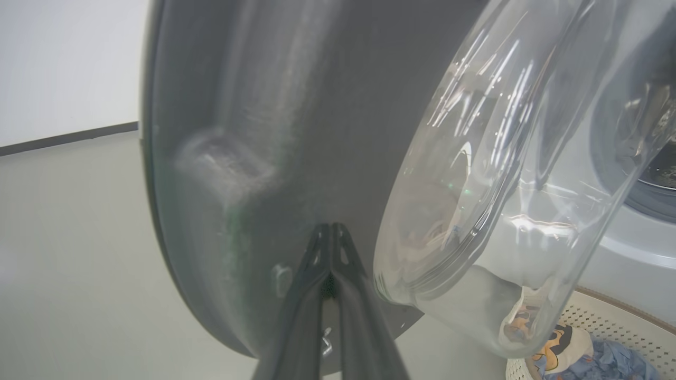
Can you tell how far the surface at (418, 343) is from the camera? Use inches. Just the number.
21.6

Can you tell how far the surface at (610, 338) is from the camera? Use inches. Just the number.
18.5

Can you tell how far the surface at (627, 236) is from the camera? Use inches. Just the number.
16.2

